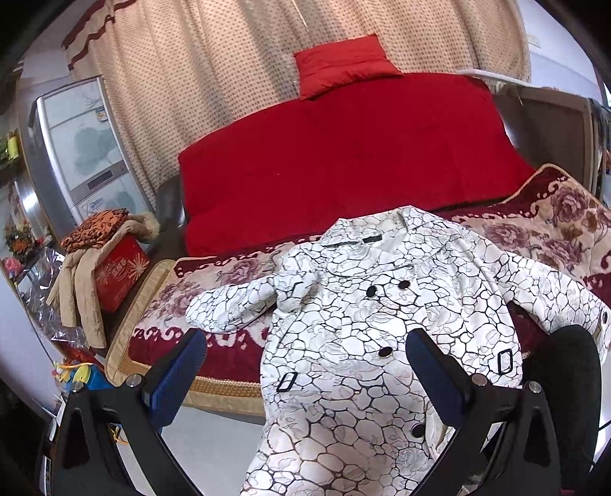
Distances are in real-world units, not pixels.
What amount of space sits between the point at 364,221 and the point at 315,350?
396 millimetres

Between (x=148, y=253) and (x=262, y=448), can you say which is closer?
(x=262, y=448)

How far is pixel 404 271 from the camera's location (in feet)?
1.37

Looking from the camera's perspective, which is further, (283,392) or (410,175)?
(410,175)

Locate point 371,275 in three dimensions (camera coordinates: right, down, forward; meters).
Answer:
(0.134, 0.026, 0.455)

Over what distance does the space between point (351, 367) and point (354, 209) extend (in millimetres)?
526

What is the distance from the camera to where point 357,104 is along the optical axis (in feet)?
2.29

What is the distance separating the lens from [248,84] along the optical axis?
2.890ft

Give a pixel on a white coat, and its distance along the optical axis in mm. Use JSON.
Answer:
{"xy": [355, 336], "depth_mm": 369}

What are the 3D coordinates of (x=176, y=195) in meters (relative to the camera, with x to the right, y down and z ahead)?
(-0.699, -0.364, 1.107)

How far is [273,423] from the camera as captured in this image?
259 mm

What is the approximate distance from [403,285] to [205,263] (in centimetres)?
71.8

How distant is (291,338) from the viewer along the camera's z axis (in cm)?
40.5

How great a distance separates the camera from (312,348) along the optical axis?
0.38 metres

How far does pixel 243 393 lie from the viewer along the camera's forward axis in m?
0.41

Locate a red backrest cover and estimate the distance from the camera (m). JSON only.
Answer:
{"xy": [344, 160], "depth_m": 0.749}

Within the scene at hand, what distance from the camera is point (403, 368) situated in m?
0.29

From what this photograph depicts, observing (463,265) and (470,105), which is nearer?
(463,265)

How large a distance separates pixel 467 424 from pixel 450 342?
308mm

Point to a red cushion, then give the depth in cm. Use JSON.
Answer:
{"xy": [340, 73], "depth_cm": 67.8}
